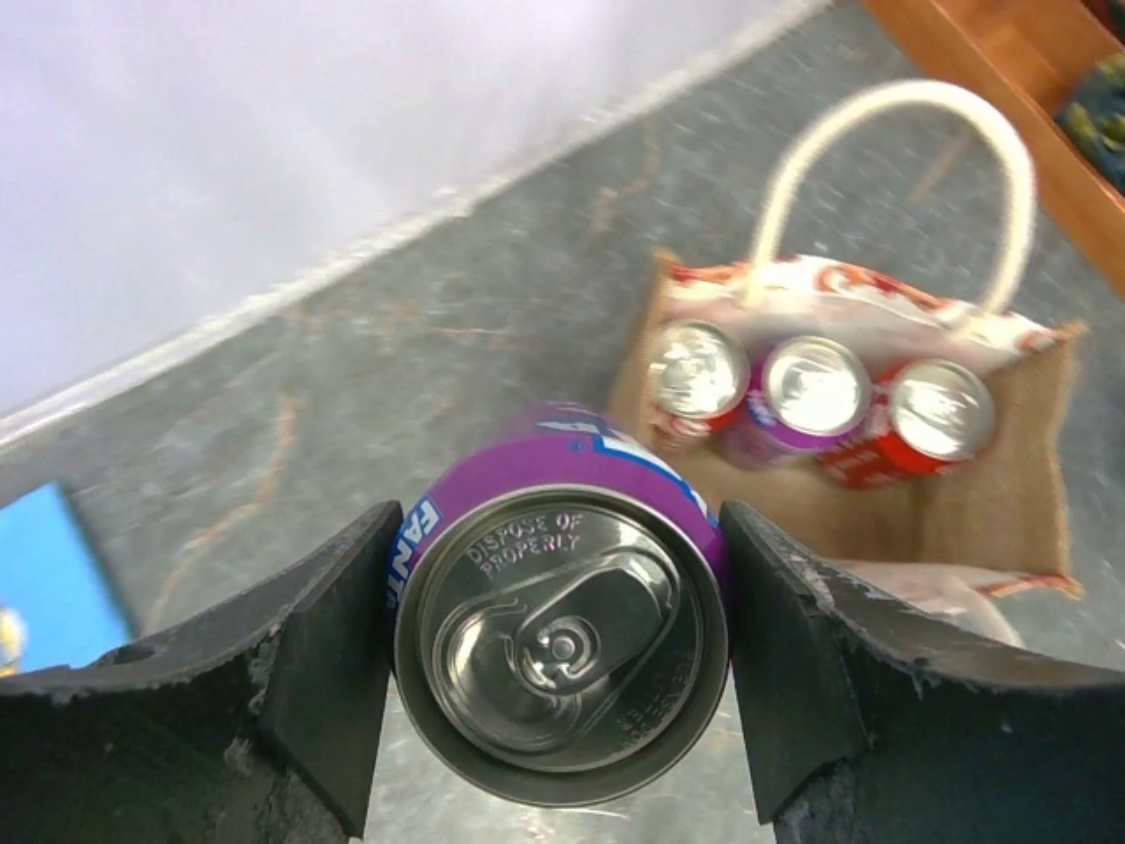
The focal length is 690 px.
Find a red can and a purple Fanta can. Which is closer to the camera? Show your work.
Red can: at (932, 421), depth: about 35.9 cm
Purple Fanta can: at (556, 575), depth: about 10.5 cm
Depths: 10.5 < 35.9
Closer to the camera: purple Fanta can
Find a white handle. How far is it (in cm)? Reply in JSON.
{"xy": [916, 92], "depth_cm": 26.4}
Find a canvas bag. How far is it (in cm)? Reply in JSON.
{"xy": [990, 517], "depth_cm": 35.3}
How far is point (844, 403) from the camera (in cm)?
36.2
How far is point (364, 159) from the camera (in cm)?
40.6
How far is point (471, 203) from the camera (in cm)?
50.0
